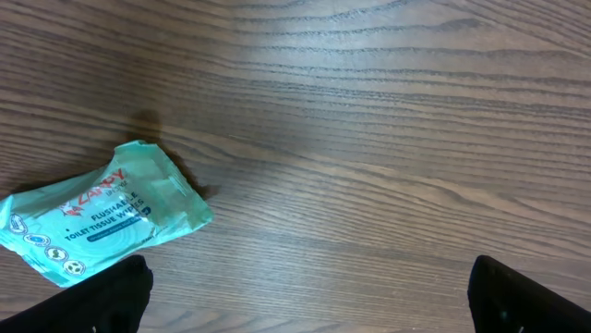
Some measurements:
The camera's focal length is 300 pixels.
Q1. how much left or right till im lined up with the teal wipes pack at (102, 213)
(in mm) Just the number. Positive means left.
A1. 120

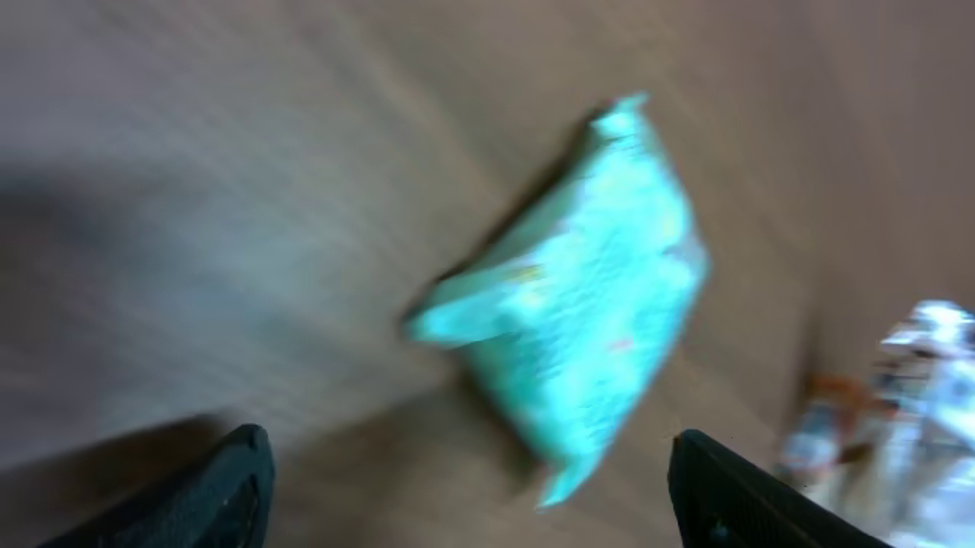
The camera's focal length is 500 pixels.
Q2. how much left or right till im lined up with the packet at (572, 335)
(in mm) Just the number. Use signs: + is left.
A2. -28

